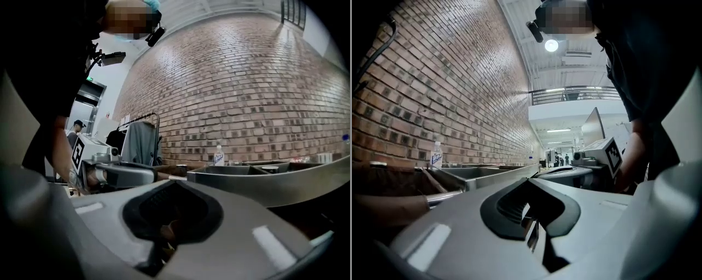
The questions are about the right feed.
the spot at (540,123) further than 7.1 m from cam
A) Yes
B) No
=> B
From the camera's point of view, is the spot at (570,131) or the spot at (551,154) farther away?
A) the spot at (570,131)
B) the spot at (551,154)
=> B
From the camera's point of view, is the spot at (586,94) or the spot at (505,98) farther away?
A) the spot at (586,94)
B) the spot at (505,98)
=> A
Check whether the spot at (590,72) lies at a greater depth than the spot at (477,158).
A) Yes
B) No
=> A
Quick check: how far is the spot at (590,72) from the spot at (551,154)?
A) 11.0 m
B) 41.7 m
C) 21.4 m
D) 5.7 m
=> D
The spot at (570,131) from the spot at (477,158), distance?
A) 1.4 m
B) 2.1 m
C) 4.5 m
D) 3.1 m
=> C
